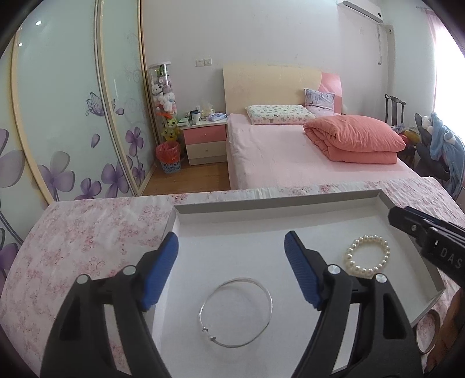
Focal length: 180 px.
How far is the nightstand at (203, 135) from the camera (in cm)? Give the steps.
Physical size ≈ 45.1 cm
Opposite edges: (202, 120), (207, 163)
Apparent size = √((207 - 202)² + (163 - 120)²) = 43 px
Depth = focal length × physical size / apparent size = 180 × 45.1 / 43 = 188.8 cm
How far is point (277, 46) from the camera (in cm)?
147.8
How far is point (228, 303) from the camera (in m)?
0.146
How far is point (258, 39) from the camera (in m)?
1.426
